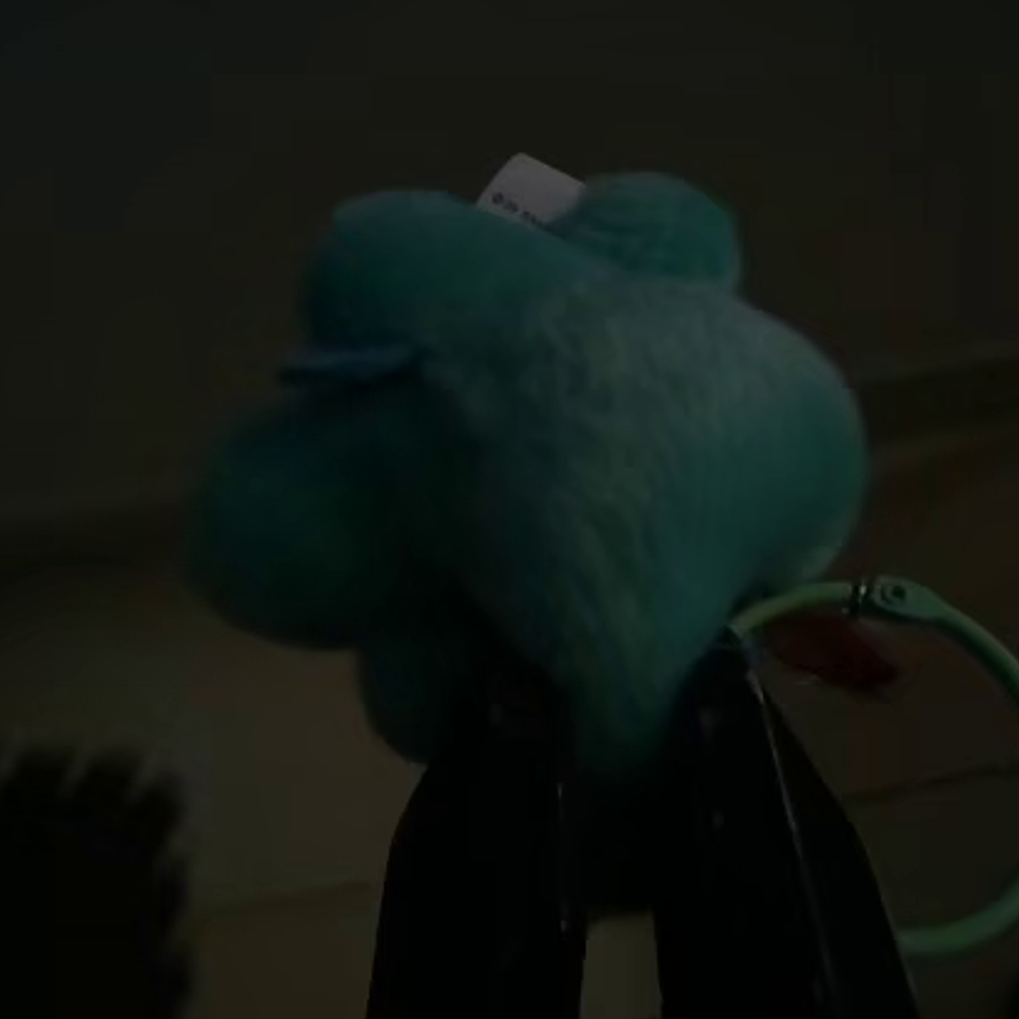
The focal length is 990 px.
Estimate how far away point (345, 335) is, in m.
0.111
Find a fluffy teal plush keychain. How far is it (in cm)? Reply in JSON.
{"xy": [540, 444], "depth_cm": 8.8}
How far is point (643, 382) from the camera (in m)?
0.091
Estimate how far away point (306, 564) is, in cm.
10.7
